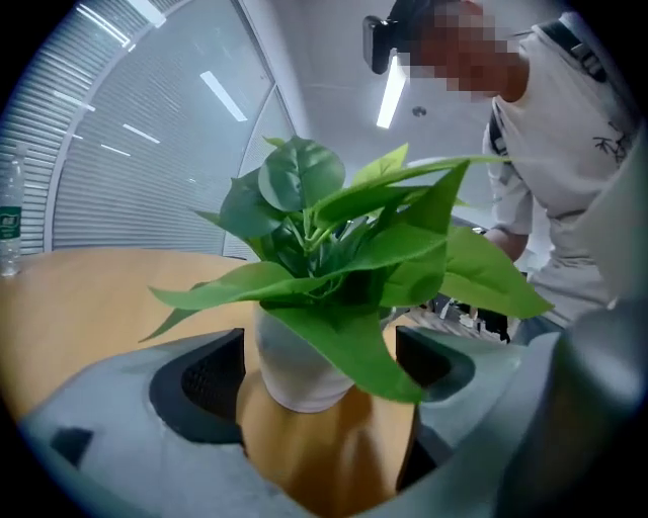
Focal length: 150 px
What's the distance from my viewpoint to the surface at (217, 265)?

Roughly 17.4 in

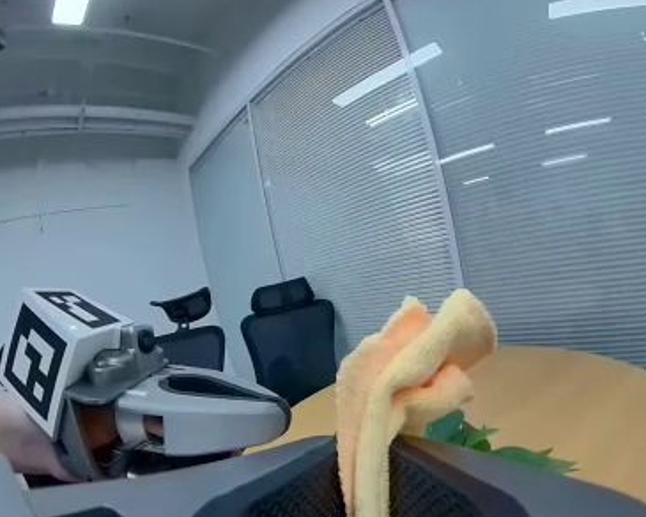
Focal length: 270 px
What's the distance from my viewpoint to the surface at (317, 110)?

Roughly 56.0 in

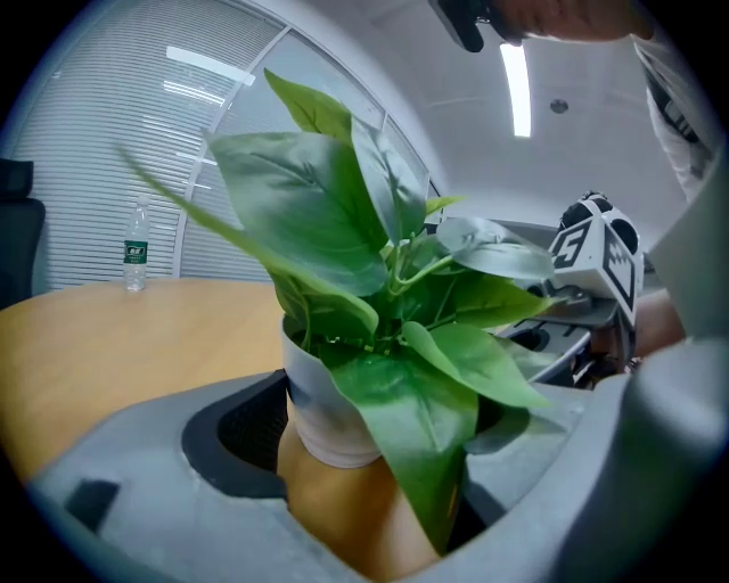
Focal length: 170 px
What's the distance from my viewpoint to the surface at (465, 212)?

Roughly 109.8 in

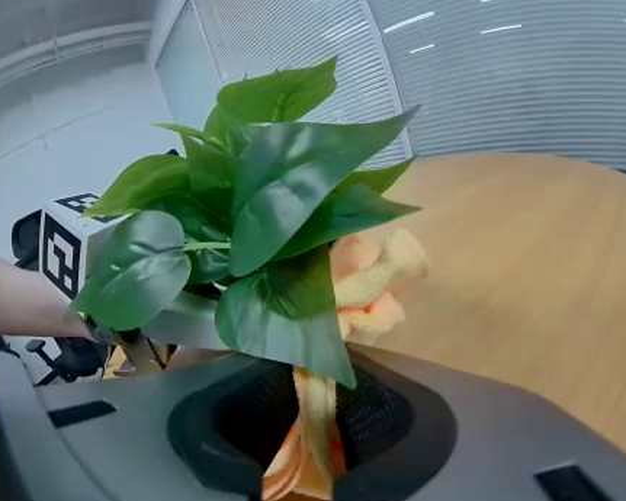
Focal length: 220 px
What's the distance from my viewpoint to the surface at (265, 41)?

Roughly 34.9 in

